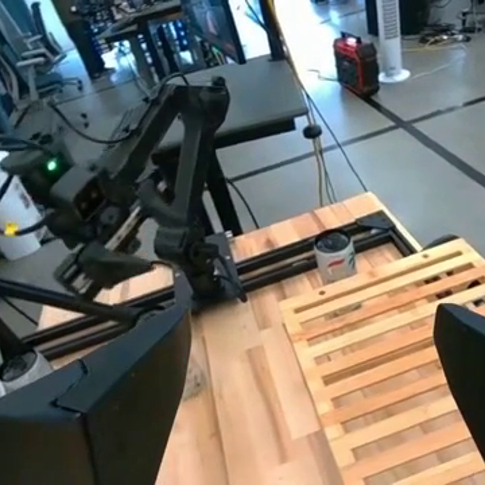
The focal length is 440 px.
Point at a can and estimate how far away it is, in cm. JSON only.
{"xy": [332, 243], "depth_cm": 64.1}
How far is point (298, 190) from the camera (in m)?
2.662
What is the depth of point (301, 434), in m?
0.579
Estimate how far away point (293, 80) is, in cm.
125.4
